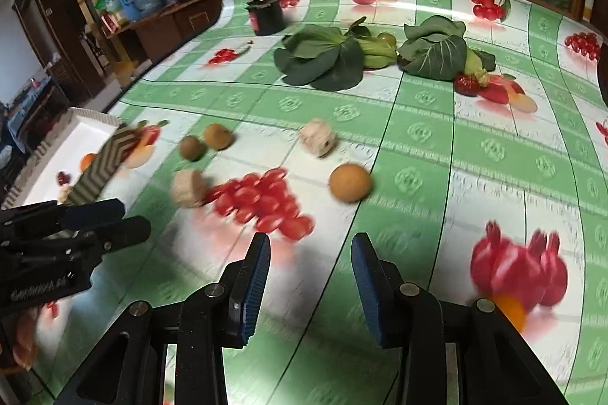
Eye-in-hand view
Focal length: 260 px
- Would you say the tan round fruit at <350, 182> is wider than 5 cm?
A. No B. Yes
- A.
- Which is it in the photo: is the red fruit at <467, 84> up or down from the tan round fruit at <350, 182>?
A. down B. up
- B.
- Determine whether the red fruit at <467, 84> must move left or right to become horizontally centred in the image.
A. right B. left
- B.
